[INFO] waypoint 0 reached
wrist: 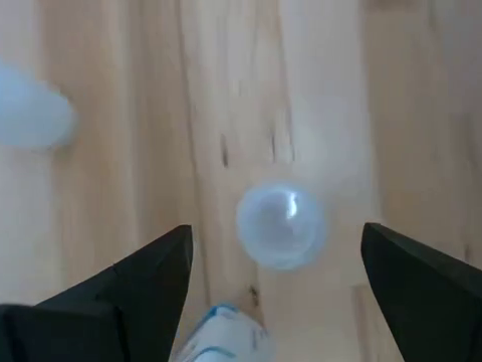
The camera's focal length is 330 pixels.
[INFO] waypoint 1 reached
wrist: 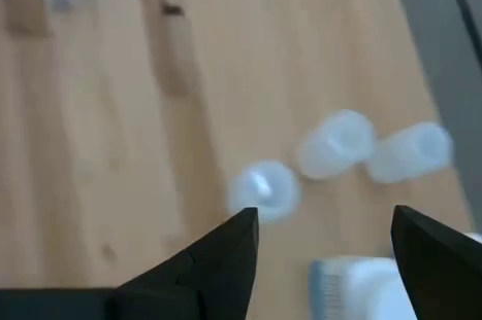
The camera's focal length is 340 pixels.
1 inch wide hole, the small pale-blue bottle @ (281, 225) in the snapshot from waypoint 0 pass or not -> No.
